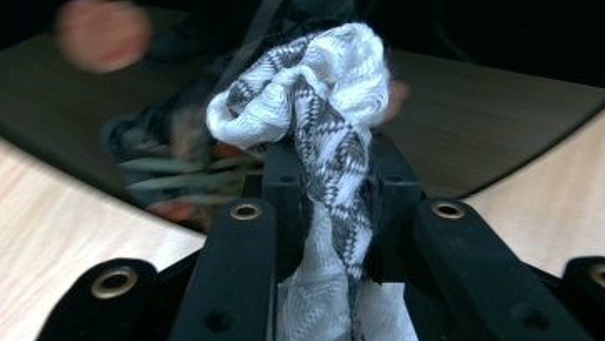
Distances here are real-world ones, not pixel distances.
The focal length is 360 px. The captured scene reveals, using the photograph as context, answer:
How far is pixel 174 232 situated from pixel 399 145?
11.8cm

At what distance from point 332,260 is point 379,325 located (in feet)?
0.06

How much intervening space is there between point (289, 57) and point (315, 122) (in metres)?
0.02

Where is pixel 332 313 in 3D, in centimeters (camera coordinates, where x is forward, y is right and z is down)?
(7.7, 0.6, 3.0)

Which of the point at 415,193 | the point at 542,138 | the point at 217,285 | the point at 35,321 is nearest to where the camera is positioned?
the point at 217,285

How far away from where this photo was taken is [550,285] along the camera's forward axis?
65 mm

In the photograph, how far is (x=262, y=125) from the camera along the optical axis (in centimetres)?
8.7

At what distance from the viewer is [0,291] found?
15.8cm

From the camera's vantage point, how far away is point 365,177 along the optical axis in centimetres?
8.5

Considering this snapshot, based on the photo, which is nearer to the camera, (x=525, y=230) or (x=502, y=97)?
(x=525, y=230)

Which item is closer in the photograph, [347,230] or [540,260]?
[347,230]

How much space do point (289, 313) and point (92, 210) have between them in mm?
137

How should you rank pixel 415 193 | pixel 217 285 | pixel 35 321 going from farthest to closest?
pixel 35 321
pixel 415 193
pixel 217 285

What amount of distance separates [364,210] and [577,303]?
0.04 meters

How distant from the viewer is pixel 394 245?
8.2cm

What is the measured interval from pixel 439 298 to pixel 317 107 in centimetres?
4.7

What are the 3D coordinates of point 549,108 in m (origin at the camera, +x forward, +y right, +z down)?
(0.194, 0.133, -0.033)

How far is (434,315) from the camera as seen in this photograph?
6.6 centimetres

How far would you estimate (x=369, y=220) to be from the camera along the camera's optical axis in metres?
0.08

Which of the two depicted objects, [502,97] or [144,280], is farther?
[502,97]

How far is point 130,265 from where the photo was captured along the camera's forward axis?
0.208 ft

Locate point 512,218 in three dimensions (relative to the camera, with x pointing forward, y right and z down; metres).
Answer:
(0.169, 0.098, 0.023)

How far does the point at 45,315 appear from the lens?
15.4 cm
